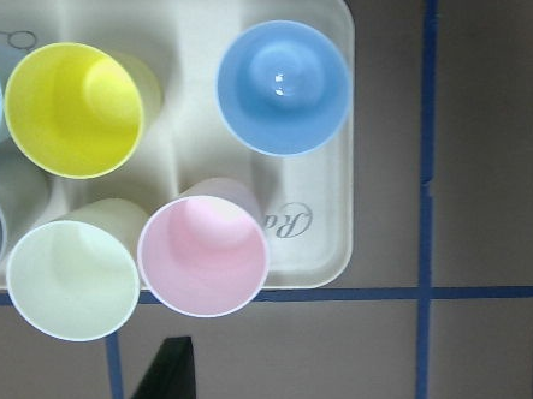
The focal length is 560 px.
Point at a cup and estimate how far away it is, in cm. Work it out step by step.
Location: (202, 249)
Edge pixels: (189, 189), (215, 315)
Size in pixels = √((215 − 189)² + (315 − 189)²) = 129 px
True size ≈ 7.5 cm
Depth = focal length × true size ÷ size in pixels = 560 × 7.5 ÷ 129 = 32.6 cm
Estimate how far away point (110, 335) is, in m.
0.42
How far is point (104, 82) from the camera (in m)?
0.36
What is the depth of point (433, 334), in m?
0.43
